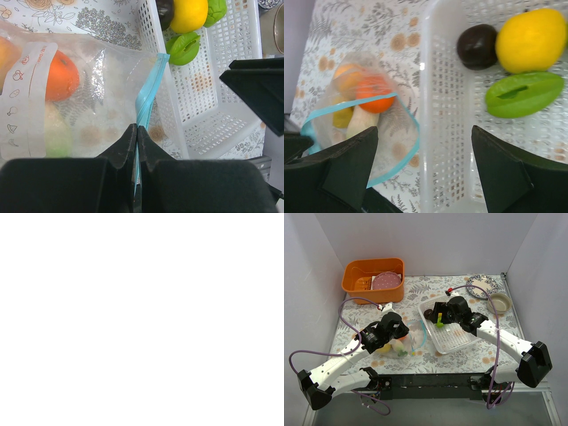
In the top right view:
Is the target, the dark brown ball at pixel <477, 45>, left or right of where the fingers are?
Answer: Right.
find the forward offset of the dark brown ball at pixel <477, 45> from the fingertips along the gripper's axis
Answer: Approximately 13.6 centimetres.
